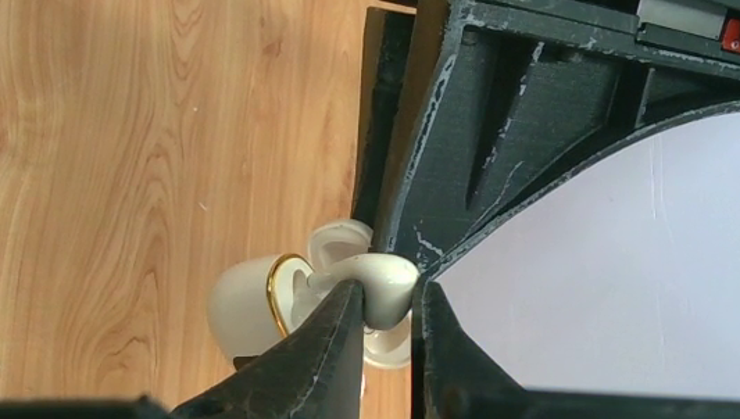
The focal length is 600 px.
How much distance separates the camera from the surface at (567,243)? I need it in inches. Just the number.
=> 22.0
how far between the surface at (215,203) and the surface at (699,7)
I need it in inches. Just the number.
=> 12.9
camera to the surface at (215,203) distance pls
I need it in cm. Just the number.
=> 41.0
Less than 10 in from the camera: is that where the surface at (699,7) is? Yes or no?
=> Yes
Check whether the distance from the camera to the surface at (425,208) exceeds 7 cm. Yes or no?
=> Yes
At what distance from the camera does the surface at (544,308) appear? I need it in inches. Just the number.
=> 22.0
